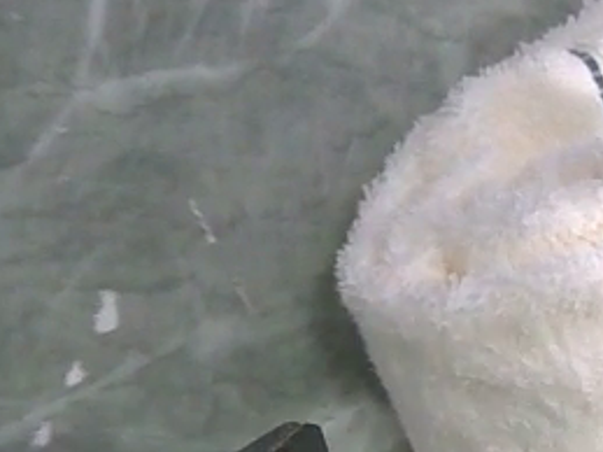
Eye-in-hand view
<question>Measure how far the spot at pixel column 80, row 54 and the spot at pixel column 478, row 159 are from each other. (in inches) Roughly is fine. Answer in JSON.</question>
<answer>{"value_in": 3}</answer>
<question>Depth to the spot at pixel column 320, row 113, please. (in inches) Roughly is fine. Answer in JSON.</question>
<answer>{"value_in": 8}</answer>
<question>The spot at pixel column 359, row 10 vs the spot at pixel column 15, row 369: is the first one farther from the camera? Answer in JSON.</question>
<answer>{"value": true}</answer>
<question>Camera distance of the spot at pixel column 445, row 404, in inches? Roughly is fine. Answer in JSON.</question>
<answer>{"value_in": 7}</answer>
